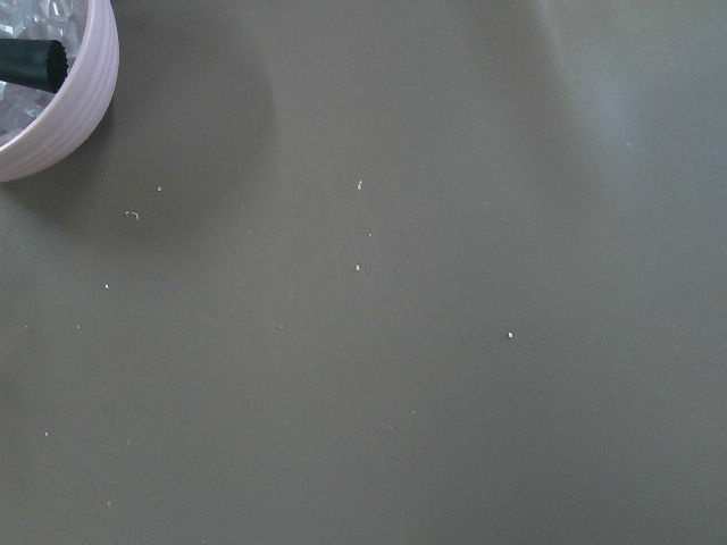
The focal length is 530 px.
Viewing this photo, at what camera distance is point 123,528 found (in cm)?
36.0

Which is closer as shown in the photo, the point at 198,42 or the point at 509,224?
the point at 509,224

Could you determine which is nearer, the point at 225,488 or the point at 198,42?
the point at 225,488

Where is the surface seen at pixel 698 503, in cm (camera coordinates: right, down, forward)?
(21.7, 14.8, 34.1)

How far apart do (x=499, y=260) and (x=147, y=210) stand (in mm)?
256

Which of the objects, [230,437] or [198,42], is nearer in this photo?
[230,437]

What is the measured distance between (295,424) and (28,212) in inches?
9.96

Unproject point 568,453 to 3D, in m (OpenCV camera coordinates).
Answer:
(0.135, 0.118, 0.349)

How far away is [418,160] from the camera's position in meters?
0.379

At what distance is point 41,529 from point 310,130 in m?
0.338

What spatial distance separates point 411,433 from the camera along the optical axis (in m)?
0.357

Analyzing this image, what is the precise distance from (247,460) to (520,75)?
33.4 cm

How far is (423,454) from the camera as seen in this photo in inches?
13.96

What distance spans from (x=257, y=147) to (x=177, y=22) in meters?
0.120

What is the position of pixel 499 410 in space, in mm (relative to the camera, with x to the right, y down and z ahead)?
(91, 91, 355)

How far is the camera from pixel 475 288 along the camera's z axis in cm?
36.6

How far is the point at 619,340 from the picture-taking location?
0.356 metres

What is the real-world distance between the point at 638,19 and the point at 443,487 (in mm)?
360

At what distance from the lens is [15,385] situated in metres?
0.377

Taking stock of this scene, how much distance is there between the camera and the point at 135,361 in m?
0.374

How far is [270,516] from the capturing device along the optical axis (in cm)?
35.6
